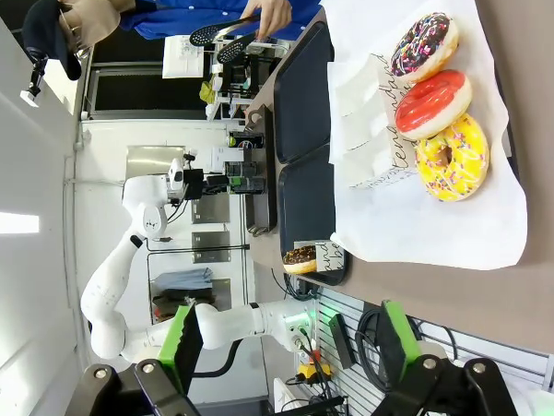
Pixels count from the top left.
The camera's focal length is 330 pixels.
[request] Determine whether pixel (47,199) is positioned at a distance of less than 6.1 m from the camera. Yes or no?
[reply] Yes.
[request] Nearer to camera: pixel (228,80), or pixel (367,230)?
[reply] pixel (367,230)
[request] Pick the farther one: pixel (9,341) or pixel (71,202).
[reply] pixel (71,202)
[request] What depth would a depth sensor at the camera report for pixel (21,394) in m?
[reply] 2.12
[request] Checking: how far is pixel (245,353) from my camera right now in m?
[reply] 4.55
